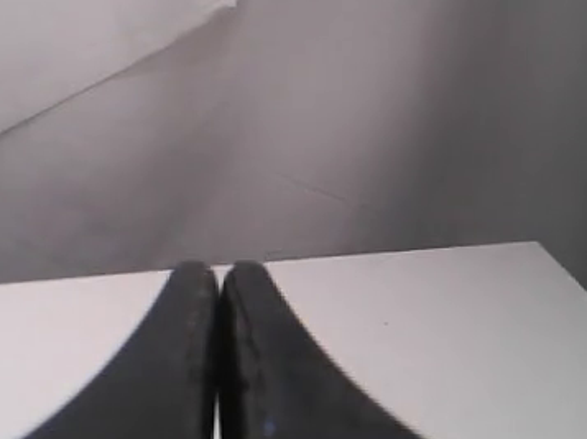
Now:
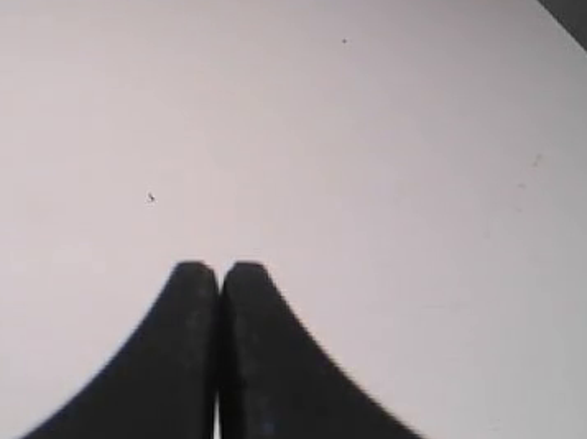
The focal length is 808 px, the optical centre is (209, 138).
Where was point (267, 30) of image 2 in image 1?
[309, 313]
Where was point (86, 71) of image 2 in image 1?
hidden
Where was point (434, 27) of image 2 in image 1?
[473, 305]
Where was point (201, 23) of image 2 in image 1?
hidden
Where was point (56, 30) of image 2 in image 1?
[109, 320]
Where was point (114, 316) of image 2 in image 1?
out of view
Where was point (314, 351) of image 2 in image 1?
on the gripper
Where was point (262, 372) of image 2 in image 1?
on the gripper
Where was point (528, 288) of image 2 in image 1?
out of view
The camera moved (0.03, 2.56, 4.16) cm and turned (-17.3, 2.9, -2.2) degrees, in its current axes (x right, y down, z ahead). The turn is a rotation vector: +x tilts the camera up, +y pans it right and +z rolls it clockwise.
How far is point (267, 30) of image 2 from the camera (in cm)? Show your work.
Same point in image 1: (309, 313)
Lens distortion: small
With the camera's turn undone = (309, 313) rotated by (17.3, -2.9, 2.2) degrees = (264, 69)
Parallax in y = 69 - 30 = 39 px
Pixels from centre = 69 - 138 = -69 px
Depth = (focal length * move down - pixels from centre * move ahead) / parallax = (808 * 2.56 - (-69) * 4.16) / 39 = (2068.48 - (-287.04)) / 39 = 2355.52 / 39 = 60.4 cm
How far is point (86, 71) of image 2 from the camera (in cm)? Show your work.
Same point in image 1: hidden, so can't triangulate
Depth by eye ≈ 56.3 cm
